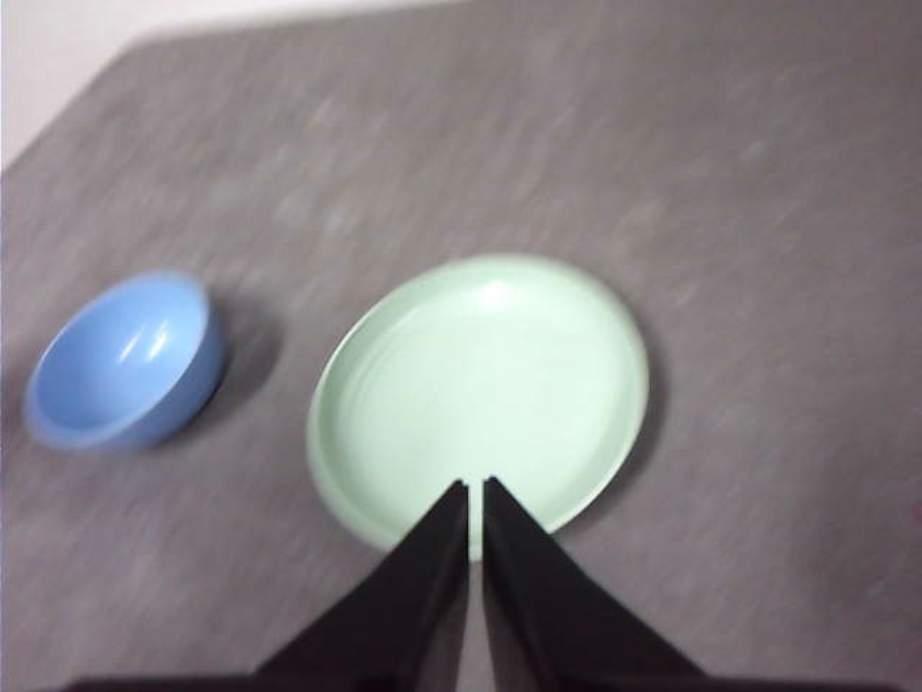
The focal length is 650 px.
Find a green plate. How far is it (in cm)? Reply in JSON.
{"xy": [500, 366], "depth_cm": 40.9}
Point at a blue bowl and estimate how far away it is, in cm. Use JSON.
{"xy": [133, 366], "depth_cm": 49.8}
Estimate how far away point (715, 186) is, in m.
0.445
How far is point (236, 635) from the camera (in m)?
0.358
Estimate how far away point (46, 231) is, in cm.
67.1
